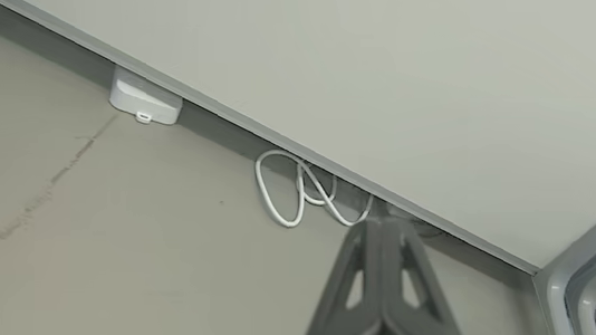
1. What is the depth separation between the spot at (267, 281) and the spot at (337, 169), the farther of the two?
approx. 122 mm
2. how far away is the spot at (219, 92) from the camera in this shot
approx. 782 mm
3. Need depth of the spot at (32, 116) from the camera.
approx. 733 mm
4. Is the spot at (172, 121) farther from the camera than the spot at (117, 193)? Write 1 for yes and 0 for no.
1
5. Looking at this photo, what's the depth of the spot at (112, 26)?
approx. 752 mm
